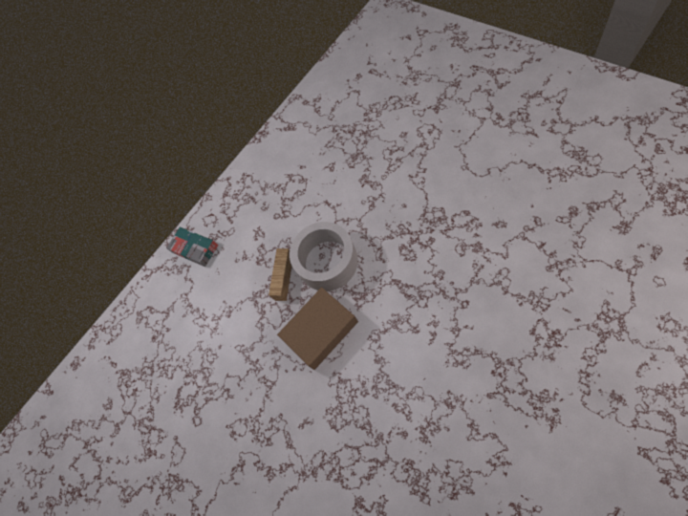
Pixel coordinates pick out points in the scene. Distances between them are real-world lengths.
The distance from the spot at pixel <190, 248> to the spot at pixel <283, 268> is 18.4 centimeters.
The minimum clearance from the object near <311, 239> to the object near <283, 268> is 1.0 centimeters.
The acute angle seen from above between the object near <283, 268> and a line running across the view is 84 deg.
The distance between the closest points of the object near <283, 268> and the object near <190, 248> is 12.5 centimeters.
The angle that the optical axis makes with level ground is 64 deg.
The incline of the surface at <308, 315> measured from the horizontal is 0 deg.
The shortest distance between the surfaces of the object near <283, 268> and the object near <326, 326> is 4.2 centimeters.
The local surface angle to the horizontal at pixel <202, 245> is 1 deg.
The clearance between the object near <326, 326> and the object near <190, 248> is 20.4 centimeters.
